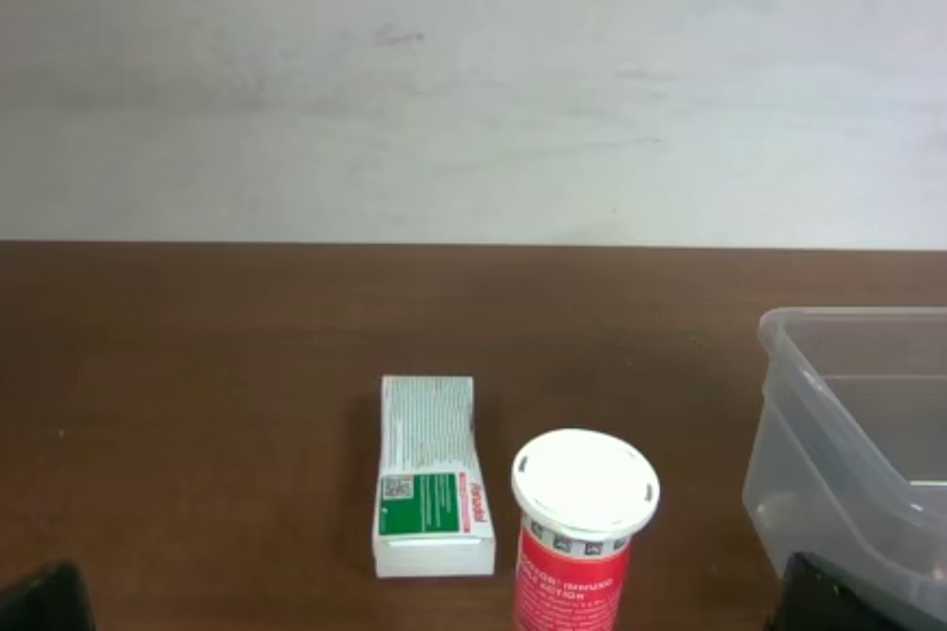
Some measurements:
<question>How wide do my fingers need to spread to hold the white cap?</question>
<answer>Roughly 32 millimeters.</answer>
